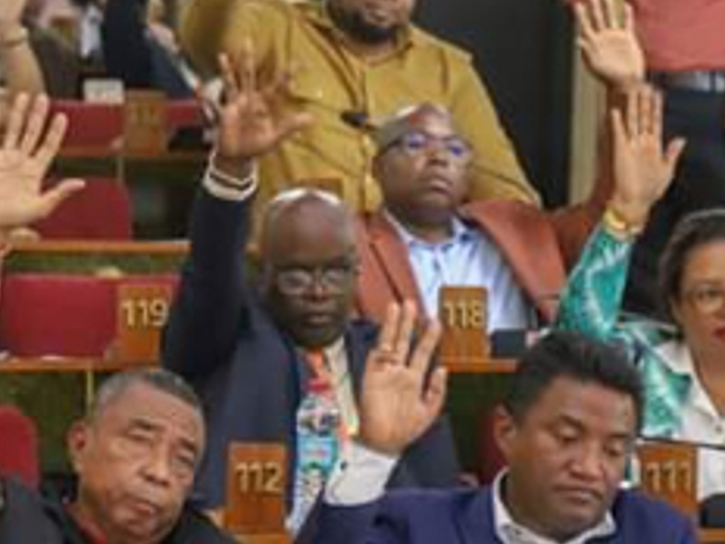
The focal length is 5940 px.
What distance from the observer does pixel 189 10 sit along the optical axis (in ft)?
37.1

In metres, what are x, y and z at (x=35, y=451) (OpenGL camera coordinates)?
(-0.47, -0.26, -8.54)

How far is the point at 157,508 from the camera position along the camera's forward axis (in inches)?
272

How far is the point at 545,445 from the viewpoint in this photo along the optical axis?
7002mm

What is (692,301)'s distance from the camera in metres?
8.60

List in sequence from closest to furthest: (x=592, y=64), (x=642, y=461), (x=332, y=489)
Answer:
(x=332, y=489)
(x=642, y=461)
(x=592, y=64)

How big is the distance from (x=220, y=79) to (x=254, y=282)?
1.92 m

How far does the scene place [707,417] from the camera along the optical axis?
8596mm

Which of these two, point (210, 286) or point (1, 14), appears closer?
point (210, 286)

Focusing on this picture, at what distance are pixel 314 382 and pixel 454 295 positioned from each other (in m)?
0.54

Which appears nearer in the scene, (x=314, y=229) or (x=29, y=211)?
(x=29, y=211)

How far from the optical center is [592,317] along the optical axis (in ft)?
29.4

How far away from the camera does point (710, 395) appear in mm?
8603

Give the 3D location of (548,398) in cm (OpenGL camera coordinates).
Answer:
(22, -15, -701)

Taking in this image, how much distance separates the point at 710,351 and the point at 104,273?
2.03 m

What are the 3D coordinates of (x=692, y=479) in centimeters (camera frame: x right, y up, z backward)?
(44, -27, -786)

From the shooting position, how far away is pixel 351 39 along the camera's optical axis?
11075 mm

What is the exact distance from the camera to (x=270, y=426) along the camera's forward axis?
8604mm

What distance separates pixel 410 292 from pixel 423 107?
12.4 inches

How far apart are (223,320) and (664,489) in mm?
928

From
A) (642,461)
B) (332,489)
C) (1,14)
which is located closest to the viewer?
(332,489)

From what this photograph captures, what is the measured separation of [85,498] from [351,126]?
3.96 metres

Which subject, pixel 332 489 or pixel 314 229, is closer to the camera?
pixel 332 489
